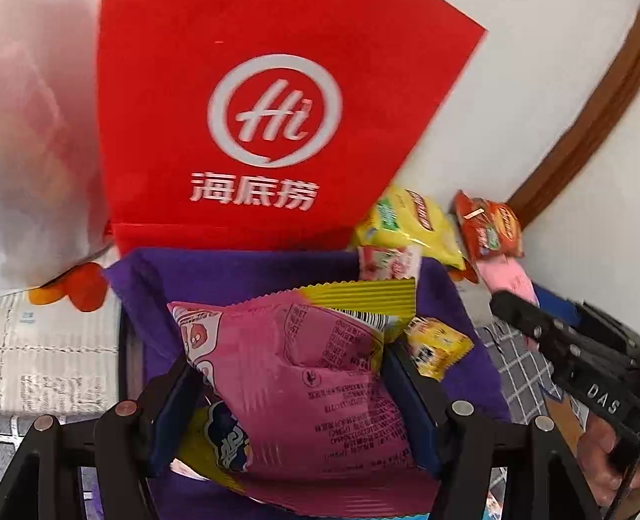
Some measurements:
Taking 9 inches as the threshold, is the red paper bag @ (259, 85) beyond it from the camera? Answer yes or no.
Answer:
No
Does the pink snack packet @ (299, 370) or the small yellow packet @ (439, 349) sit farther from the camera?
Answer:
The small yellow packet
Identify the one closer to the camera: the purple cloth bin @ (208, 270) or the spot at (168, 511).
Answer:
The spot at (168, 511)
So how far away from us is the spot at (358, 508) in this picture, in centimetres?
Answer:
7.1 centimetres
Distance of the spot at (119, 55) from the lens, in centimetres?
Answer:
10.8 centimetres
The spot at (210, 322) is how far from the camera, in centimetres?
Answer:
9.9 centimetres
